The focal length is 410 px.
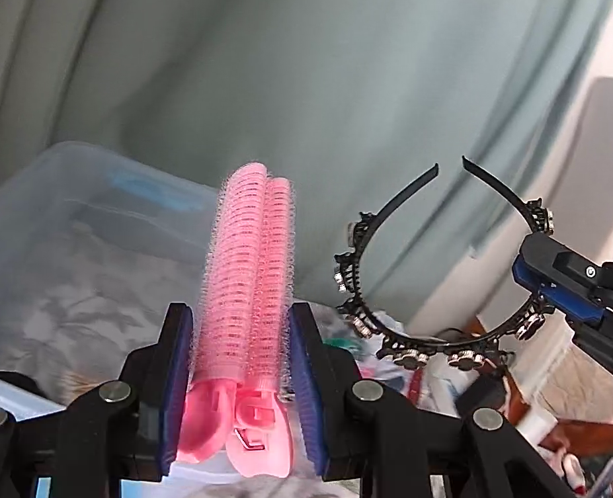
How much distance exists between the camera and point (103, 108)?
0.390 meters

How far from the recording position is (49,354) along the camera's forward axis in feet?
1.018

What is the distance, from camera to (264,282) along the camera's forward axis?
129 millimetres

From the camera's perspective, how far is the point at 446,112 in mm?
446

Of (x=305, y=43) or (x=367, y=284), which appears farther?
(x=367, y=284)

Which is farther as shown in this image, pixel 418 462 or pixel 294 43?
pixel 294 43

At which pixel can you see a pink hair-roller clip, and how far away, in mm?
[247, 279], 126 mm

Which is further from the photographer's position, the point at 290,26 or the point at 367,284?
the point at 367,284

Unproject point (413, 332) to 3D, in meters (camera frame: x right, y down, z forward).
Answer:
(0.194, 0.149, 0.702)

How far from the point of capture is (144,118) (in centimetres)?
42.2

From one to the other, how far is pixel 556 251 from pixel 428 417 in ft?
0.436

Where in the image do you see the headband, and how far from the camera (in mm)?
(409,286), 609 mm

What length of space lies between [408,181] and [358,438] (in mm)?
435

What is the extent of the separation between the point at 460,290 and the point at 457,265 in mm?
56

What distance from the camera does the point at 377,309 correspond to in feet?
2.035

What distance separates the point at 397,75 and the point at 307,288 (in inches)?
12.03

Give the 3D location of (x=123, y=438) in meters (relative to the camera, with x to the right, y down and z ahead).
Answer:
(-0.034, 0.038, 0.068)

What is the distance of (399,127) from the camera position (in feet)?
1.508

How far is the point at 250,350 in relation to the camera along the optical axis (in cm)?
11.5
